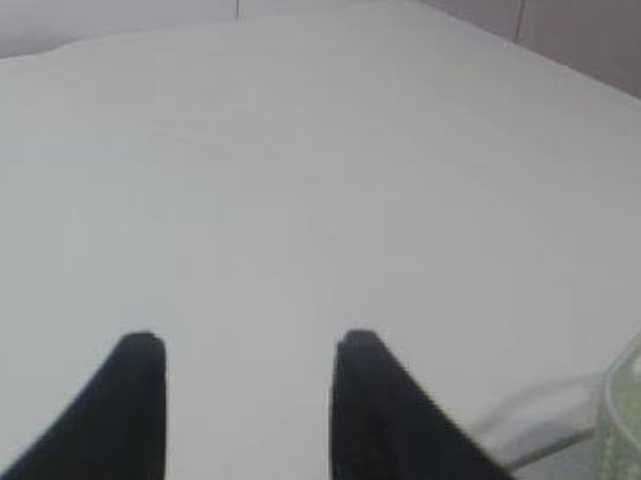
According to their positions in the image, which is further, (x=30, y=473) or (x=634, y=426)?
(x=634, y=426)

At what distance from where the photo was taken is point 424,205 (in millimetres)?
585

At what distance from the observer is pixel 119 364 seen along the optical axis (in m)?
0.106

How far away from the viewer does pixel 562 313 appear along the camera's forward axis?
0.496 m

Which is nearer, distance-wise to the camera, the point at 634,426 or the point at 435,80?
the point at 634,426

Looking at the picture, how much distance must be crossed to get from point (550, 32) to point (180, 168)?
0.659m

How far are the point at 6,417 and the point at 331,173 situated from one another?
0.968 ft

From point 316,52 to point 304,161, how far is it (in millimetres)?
228

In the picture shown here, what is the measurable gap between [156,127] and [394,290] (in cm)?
25.6

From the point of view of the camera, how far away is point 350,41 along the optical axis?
0.847 metres

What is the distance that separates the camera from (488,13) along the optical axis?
103.8 cm

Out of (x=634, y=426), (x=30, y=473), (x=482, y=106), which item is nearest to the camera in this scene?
(x=30, y=473)

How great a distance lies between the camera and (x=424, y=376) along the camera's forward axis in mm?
442

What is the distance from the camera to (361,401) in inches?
3.95

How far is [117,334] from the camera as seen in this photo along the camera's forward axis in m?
0.448

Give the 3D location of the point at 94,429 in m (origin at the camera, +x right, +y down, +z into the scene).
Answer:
(-0.023, 0.020, 0.090)

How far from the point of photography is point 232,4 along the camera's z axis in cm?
87.1

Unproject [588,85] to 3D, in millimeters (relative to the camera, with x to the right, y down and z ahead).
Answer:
(234, -137, 784)

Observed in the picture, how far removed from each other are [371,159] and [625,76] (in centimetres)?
69.2

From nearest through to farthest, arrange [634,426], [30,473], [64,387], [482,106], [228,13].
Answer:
[30,473]
[634,426]
[64,387]
[482,106]
[228,13]

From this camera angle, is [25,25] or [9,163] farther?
[25,25]

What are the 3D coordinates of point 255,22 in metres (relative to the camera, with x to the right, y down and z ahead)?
(-0.067, -0.226, 0.882)

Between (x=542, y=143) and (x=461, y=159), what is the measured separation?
0.244 ft
